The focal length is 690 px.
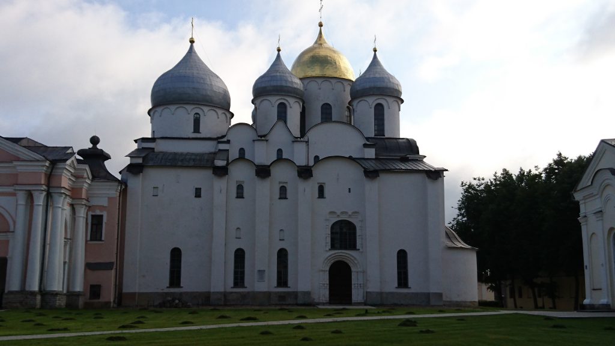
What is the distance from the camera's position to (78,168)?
35.8 m

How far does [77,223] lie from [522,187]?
1149 inches

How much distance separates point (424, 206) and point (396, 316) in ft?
51.7

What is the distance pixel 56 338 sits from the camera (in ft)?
56.3

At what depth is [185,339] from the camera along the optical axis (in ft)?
55.4

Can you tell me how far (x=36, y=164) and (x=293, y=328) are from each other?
18.6 metres

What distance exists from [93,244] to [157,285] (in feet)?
13.8

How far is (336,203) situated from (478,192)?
17.3 m

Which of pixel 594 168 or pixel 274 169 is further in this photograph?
pixel 274 169

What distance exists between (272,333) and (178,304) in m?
20.2

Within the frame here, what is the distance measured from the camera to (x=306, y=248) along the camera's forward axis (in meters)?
39.6

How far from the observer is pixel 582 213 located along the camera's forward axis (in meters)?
33.2

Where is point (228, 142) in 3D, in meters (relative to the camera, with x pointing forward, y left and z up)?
(42.03, 4.79, 1.84)

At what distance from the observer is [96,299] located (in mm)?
36875

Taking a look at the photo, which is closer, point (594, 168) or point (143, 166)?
point (594, 168)

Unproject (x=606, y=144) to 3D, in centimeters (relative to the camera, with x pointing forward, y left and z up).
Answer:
(3069, -1323, 126)

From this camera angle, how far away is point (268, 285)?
39.2 meters

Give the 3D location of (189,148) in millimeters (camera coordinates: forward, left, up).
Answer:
(42750, 7277, 1500)

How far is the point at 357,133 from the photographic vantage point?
42.9 meters

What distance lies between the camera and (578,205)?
39.7 m
